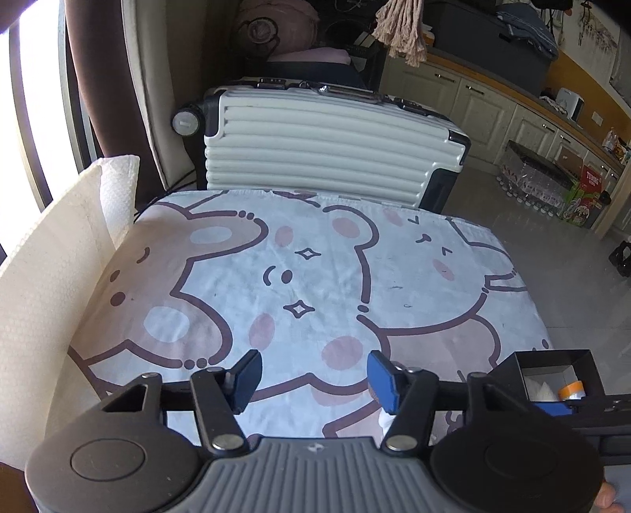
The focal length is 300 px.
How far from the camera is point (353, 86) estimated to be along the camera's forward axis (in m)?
0.554

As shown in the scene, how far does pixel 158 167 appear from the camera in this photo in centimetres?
45.2

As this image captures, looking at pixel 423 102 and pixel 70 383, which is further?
pixel 423 102

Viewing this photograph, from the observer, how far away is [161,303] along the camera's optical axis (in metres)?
0.343

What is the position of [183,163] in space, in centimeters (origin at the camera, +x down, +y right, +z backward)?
(-24.5, -25.9, -50.3)

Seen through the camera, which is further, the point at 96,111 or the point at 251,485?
the point at 96,111

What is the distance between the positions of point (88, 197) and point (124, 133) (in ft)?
0.497

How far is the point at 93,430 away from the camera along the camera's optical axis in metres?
0.052

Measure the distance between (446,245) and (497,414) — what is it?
49.3 centimetres

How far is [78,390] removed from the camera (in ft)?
0.822

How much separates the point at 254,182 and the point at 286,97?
0.560ft

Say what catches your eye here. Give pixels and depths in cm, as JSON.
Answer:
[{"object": "white suitcase", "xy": [316, 138], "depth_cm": 45.3}]

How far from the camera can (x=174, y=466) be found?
0.161 ft

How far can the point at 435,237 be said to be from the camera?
1.665ft

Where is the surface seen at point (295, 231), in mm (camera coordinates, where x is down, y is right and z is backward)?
(-91, -30, -463)

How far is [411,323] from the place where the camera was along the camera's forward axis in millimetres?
371

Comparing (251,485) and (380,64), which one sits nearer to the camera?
(251,485)

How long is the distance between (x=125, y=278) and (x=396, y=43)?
0.511m
